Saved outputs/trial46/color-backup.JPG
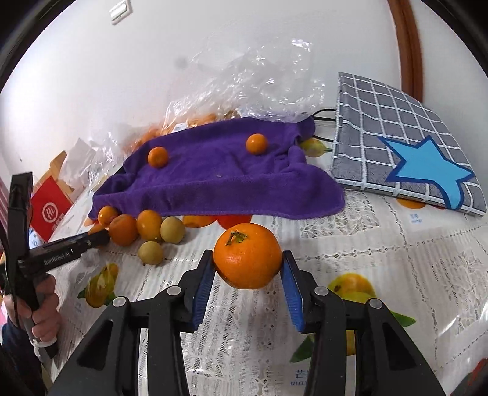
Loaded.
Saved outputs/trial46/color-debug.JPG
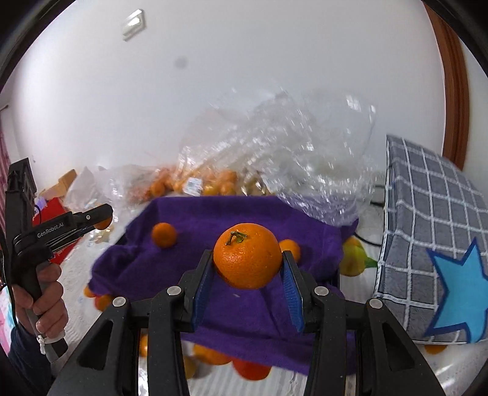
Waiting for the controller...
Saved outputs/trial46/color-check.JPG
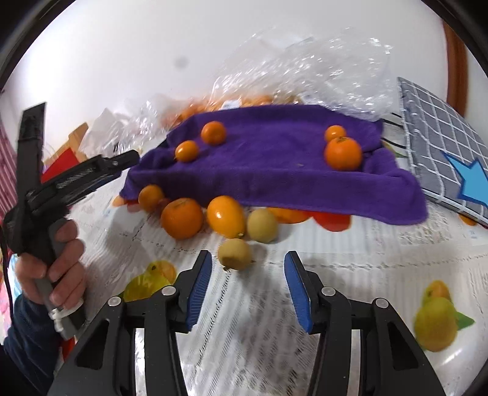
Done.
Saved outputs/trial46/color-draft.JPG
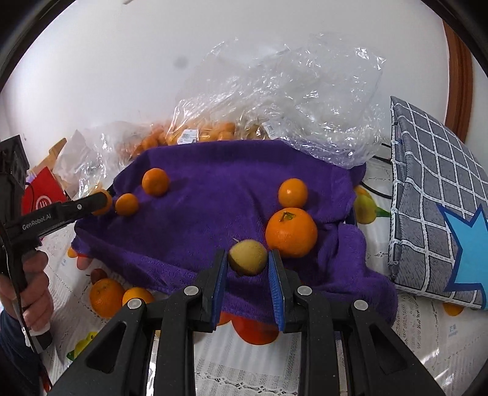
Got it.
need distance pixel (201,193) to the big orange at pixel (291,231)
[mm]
143
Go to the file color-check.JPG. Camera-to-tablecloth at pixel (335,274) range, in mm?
125
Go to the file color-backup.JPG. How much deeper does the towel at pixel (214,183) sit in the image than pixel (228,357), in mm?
89
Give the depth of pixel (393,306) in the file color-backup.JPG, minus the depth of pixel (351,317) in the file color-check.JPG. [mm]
31
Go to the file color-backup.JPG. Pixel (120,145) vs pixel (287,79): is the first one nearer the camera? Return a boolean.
false
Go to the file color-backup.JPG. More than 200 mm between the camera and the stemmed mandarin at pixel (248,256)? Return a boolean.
false
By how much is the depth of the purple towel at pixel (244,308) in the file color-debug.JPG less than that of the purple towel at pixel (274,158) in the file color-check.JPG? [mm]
56
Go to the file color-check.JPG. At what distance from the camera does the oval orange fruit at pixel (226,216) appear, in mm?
156
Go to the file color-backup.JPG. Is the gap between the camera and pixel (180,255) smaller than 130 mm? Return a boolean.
false
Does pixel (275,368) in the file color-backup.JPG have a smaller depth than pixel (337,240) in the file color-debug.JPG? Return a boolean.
true
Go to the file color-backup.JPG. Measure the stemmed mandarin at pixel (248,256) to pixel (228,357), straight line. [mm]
76
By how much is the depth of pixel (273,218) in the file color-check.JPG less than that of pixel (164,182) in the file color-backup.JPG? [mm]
128
